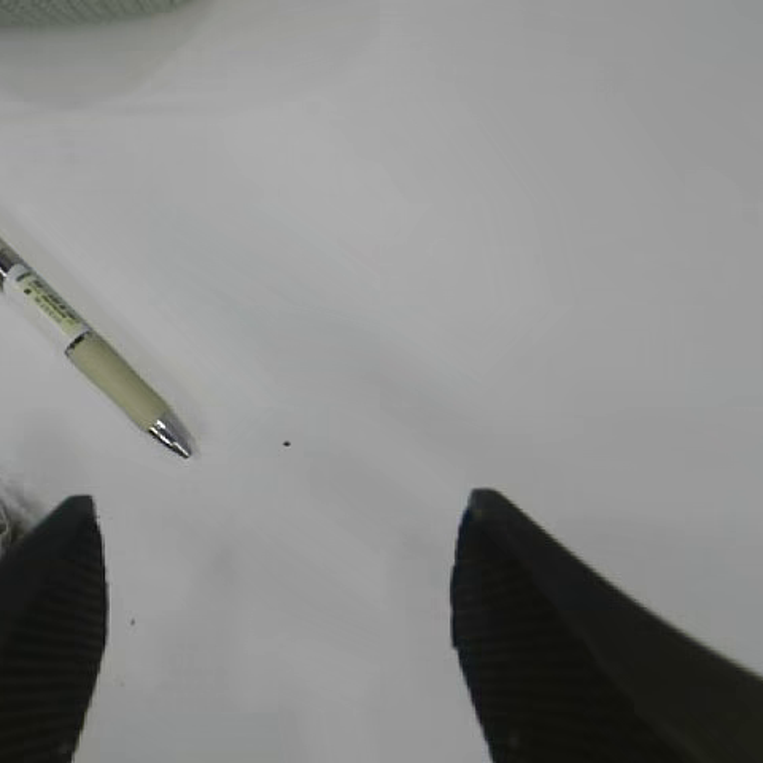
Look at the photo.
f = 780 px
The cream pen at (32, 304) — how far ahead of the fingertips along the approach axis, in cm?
15.0 centimetres.
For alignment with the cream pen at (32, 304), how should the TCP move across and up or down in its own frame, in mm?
Left 79 millimetres / down 22 millimetres.
